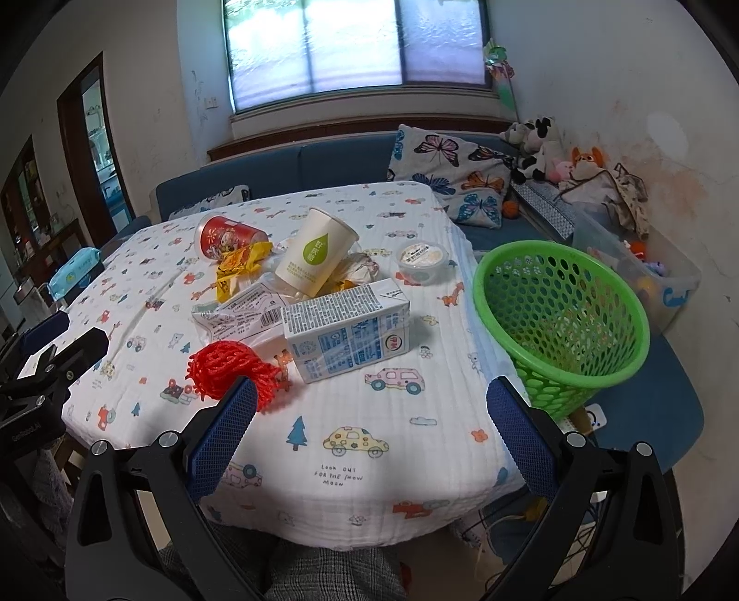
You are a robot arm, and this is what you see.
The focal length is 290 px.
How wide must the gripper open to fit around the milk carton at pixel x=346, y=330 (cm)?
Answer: That'd be about 7.4 cm.
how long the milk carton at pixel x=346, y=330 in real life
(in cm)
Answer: It's about 10.6 cm long.
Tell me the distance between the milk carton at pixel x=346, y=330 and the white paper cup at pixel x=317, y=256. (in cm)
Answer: Roughly 9.3 cm.
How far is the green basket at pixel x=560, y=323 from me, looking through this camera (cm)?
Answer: 44.3 cm or so.
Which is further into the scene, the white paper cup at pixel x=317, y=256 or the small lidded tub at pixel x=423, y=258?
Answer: The small lidded tub is the more distant one.
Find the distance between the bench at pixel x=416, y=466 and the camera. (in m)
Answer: About 0.187 m from the camera.
